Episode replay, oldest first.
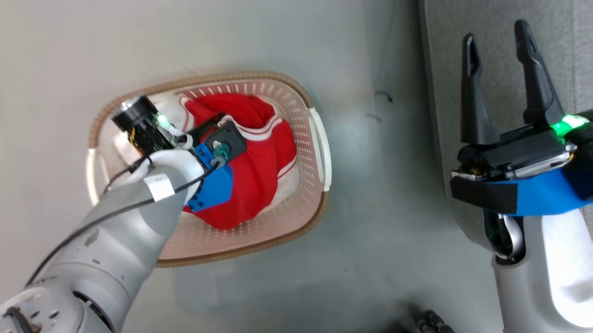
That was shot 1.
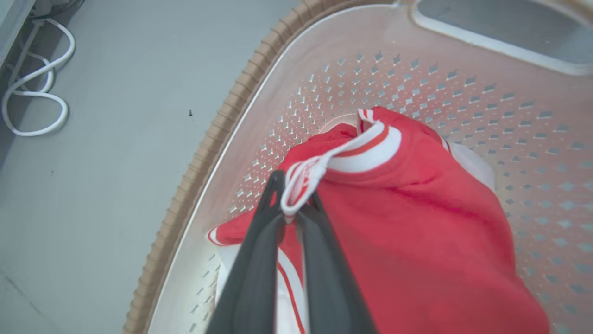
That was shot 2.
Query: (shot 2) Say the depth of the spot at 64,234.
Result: 31.9 cm
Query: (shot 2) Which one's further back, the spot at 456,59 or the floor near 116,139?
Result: the floor near 116,139
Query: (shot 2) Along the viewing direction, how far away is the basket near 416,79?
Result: 16.4 cm
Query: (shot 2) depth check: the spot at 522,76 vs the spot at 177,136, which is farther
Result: the spot at 177,136
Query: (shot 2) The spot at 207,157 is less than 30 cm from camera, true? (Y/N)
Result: Y
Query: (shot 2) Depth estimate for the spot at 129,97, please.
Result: 33.0 cm
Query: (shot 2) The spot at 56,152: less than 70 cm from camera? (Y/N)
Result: Y
